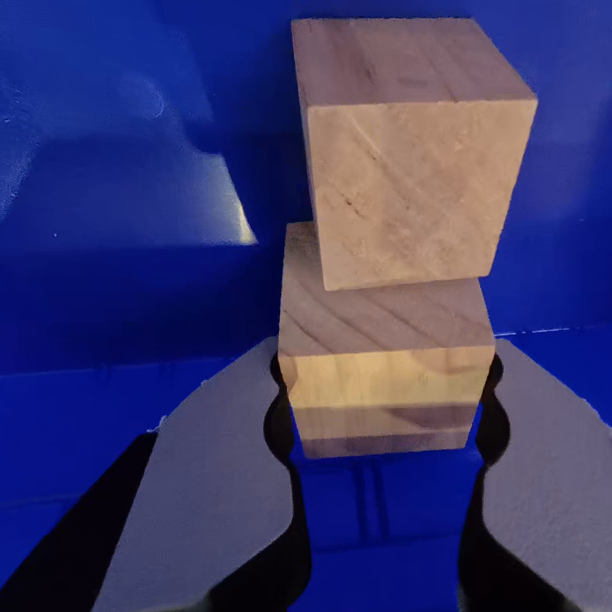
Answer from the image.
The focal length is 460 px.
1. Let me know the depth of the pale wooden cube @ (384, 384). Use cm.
The pale wooden cube @ (384, 384) appears at a camera distance of 11.0 cm.
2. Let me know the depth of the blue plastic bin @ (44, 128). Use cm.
The blue plastic bin @ (44, 128) appears at a camera distance of 12.5 cm.
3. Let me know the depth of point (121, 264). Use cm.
Point (121, 264) appears at a camera distance of 15.2 cm.
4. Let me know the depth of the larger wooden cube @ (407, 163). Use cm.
The larger wooden cube @ (407, 163) appears at a camera distance of 8.6 cm.
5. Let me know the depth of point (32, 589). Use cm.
Point (32, 589) appears at a camera distance of 6.5 cm.
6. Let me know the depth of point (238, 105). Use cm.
Point (238, 105) appears at a camera distance of 12.0 cm.
